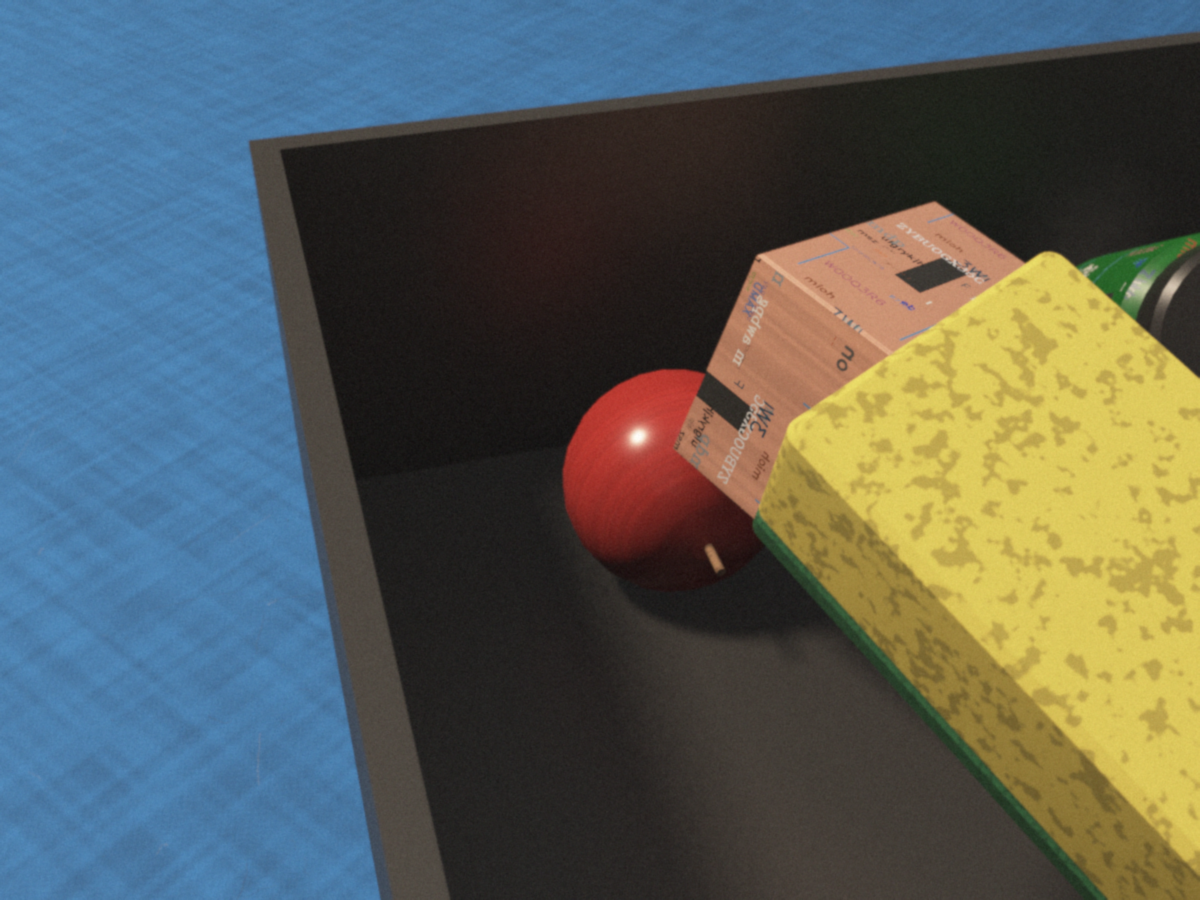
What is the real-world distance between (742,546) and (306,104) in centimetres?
39.8

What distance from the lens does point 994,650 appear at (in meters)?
0.223

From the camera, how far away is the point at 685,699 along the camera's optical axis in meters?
0.377

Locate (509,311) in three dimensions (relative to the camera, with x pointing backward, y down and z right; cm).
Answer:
(-42.6, -4.2, -2.8)

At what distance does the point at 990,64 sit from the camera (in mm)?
421

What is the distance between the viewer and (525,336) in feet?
1.421

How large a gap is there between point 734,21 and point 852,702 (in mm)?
493

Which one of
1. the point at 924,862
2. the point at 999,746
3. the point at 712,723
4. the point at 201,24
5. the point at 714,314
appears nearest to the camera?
the point at 999,746

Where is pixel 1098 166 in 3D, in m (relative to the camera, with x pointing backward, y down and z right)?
(-0.455, -0.092, 0.162)

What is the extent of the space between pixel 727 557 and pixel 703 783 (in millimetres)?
63

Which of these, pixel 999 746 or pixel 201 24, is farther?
pixel 201 24

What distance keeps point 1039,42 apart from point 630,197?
424mm

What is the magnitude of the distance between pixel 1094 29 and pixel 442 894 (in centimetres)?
69.8

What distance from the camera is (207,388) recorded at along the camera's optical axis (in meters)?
0.493

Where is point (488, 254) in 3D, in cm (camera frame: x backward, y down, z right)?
(-41.2, -5.8, -3.3)

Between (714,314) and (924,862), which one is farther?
(714,314)

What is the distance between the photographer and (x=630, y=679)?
15.06 inches

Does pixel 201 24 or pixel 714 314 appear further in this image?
pixel 201 24

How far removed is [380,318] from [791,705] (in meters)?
0.164

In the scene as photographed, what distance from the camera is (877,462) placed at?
9.33 inches

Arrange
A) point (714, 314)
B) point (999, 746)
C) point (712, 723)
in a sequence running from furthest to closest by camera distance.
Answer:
1. point (714, 314)
2. point (712, 723)
3. point (999, 746)

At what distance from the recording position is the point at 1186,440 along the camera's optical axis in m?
0.244

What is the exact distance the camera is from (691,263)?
43.4 cm
